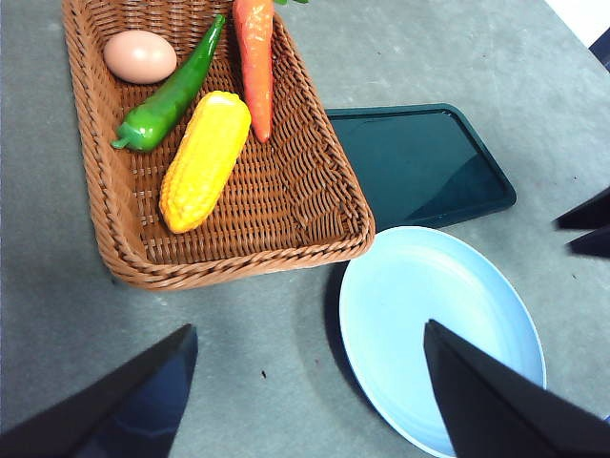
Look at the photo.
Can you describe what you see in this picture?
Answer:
A basket holding an egg, a green pepper, an ear of corn and a long orange-red vegetable sits on a grey surface beside a dark tray and a pale blue plate, with dark gripper parts at the edges.
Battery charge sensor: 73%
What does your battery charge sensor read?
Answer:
73%
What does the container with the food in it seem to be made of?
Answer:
Woven wicker
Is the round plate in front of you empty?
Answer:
Yes, it's empty.
From the wrist camera view, is the wicker basket at x=239, y=268 on the gripper's left side?
Answer:
yes
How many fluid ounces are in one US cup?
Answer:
8 fluid ounces
